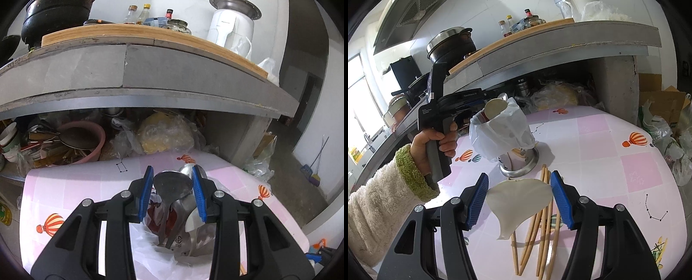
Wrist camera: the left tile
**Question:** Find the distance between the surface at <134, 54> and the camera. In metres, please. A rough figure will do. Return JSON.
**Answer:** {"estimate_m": 0.13}

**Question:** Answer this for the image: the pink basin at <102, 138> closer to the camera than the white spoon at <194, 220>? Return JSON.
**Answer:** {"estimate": false}

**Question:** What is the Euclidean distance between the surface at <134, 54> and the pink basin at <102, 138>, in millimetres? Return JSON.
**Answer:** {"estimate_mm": 384}

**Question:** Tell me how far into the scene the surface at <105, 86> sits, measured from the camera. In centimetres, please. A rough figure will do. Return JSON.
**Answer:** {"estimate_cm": 14}

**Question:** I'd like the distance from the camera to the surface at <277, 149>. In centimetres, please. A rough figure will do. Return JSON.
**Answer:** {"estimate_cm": 183}

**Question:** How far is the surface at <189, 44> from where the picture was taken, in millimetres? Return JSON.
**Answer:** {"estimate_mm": 152}

